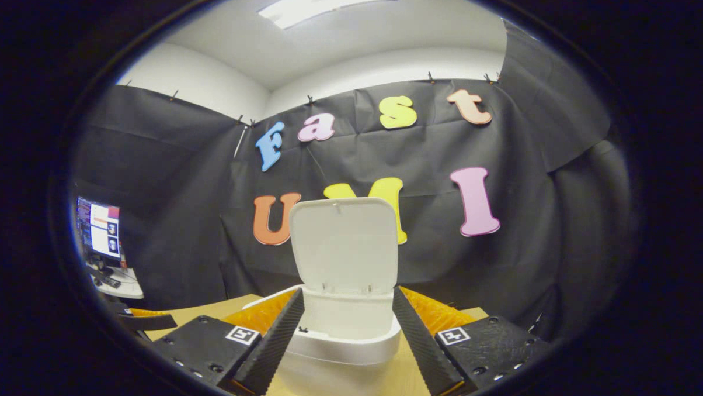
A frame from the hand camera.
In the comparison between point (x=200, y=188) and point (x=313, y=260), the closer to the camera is point (x=313, y=260).
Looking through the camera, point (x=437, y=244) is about 62.3 cm away.
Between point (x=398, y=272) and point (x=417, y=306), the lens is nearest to point (x=417, y=306).
